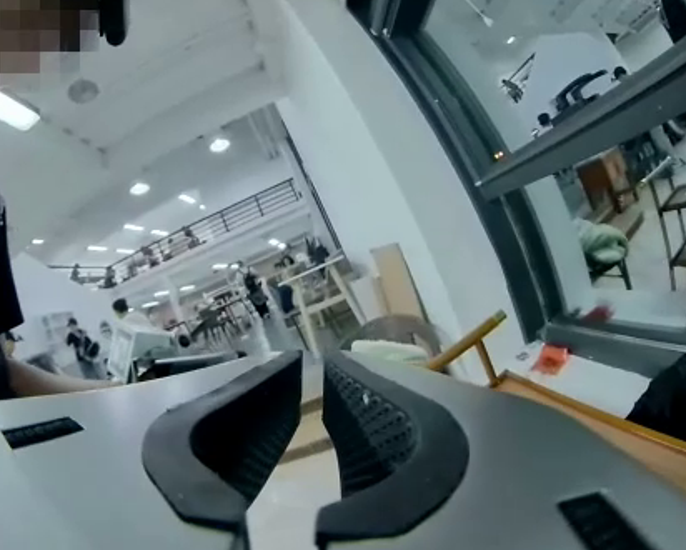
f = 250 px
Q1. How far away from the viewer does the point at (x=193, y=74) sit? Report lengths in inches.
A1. 57.4 in from the camera.

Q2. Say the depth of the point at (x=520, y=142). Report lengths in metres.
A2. That's 0.791 m.

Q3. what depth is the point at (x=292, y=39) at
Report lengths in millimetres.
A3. It's 1016 mm away.

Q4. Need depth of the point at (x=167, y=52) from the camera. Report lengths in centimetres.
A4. It's 111.5 cm away.

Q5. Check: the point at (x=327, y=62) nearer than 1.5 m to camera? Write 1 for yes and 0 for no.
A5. 1

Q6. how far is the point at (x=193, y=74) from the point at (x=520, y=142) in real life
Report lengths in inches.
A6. Somewhere around 93.1 in.

